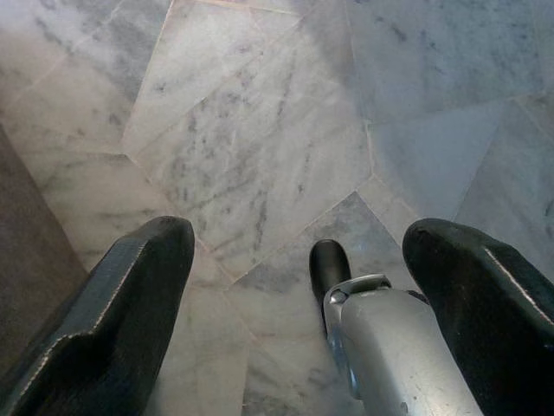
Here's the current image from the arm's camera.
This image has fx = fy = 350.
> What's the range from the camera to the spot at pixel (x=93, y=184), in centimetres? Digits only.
67.0
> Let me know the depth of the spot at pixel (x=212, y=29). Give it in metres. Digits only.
0.661
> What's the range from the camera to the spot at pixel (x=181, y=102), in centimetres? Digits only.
66.3
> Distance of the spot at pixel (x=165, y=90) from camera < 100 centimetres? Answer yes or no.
Yes.
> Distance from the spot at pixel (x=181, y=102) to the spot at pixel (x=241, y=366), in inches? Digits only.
19.9
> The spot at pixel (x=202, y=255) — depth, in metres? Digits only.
0.657
